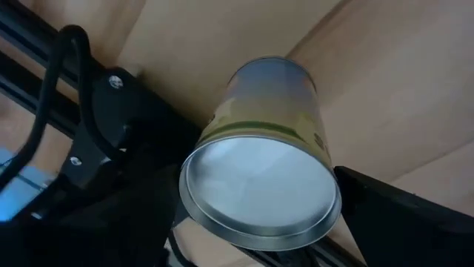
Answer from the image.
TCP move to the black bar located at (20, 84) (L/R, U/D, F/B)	205 mm to the left / 26 mm up / 116 mm forward.
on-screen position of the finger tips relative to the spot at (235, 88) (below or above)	Below.
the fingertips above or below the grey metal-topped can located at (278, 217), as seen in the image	Above.
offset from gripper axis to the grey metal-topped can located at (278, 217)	9 mm to the right / 21 mm down.
